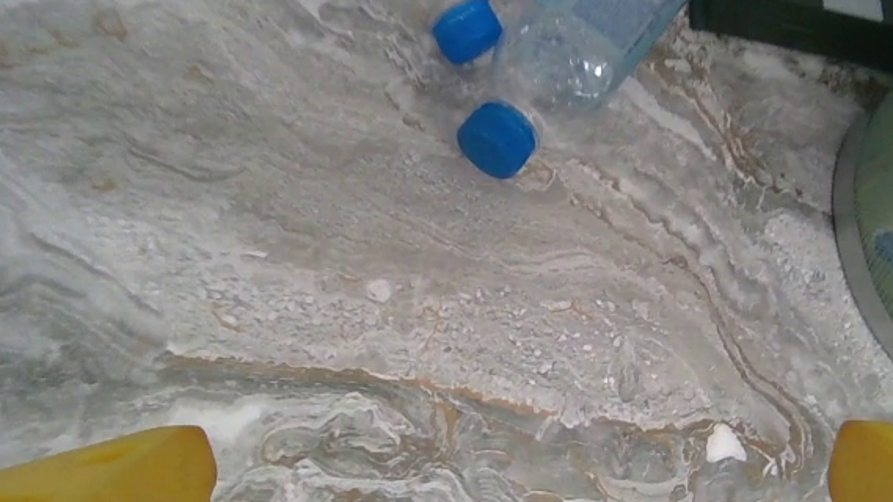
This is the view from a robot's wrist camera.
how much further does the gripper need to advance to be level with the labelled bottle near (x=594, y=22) 21.4 cm
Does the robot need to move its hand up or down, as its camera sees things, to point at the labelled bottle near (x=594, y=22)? up
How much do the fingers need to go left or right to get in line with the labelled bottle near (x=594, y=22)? right 3.3 cm
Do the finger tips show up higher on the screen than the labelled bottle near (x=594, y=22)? no
